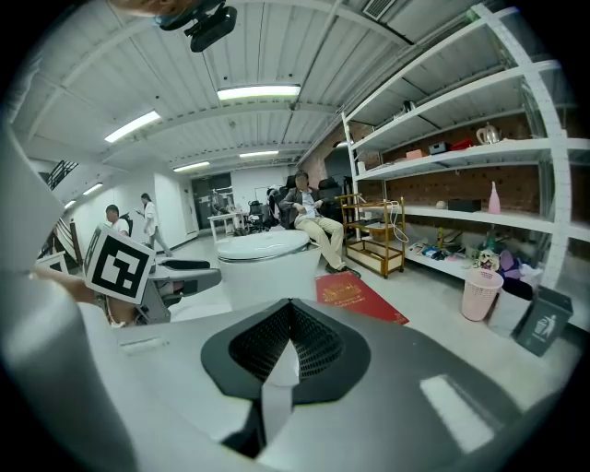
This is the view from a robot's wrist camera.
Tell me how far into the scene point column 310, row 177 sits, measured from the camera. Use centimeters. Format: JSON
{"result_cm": 453.9}
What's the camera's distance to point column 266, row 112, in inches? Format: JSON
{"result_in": 81.2}
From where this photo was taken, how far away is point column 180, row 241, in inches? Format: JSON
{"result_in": 150.0}
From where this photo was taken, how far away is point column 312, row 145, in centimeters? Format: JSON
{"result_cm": 355.6}
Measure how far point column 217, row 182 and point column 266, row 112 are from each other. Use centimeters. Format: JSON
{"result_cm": 348.4}
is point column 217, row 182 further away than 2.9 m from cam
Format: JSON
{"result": true}
